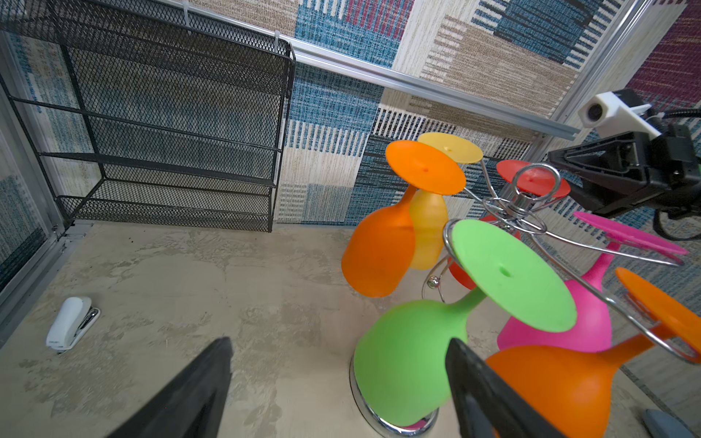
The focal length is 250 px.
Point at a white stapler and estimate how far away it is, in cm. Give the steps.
Location: (70, 322)
Edges: (58, 313), (83, 335)
Span in the image = √((83 - 58)² + (335 - 313)²) = 33 px
Actual span ≈ 4.4 cm
Depth = focal length × actual span / span in the image = 250 × 4.4 / 33 = 33.3 cm
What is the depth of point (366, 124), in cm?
59.8
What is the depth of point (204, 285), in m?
0.454
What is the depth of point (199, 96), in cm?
47.2
